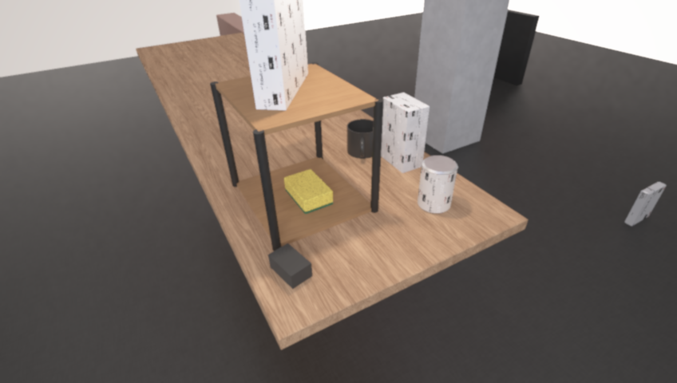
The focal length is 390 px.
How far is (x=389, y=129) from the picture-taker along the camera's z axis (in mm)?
981

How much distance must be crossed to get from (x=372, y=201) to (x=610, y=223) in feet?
5.589

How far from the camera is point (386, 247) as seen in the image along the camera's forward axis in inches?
30.37

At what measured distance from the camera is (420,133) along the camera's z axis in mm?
947

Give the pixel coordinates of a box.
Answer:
(404, 132)

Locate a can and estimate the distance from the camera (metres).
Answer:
[437,183], 0.805 metres

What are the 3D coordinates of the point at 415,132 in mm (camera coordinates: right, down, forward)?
(187, -142, 938)

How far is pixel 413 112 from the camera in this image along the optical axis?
0.901m

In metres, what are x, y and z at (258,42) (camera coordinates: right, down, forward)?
(-0.130, -0.241, 0.625)

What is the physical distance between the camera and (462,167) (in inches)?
94.23

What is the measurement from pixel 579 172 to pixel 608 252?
27.53 inches

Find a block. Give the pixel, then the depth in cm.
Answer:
[290,266], 69.1 cm

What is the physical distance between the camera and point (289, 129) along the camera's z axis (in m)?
1.207

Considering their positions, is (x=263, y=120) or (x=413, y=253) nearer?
(x=263, y=120)

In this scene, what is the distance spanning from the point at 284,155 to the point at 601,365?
1302mm

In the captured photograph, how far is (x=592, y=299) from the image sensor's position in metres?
1.568

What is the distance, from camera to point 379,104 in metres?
0.713

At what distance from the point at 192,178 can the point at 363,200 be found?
176.6 cm

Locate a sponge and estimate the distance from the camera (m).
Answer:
[308, 191], 0.856 m

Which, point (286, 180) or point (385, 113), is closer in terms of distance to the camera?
point (286, 180)
